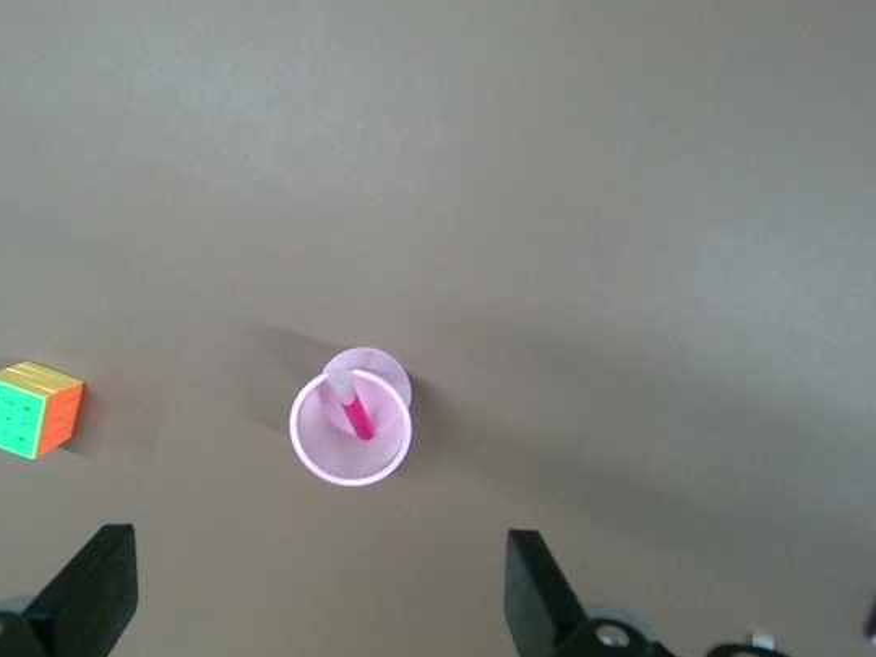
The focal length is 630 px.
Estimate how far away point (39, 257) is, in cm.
57.2
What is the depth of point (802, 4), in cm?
46.5
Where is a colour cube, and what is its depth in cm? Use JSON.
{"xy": [26, 403], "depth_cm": 53.5}
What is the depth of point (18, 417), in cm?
53.8
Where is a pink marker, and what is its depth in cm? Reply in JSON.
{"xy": [341, 380], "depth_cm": 44.8}
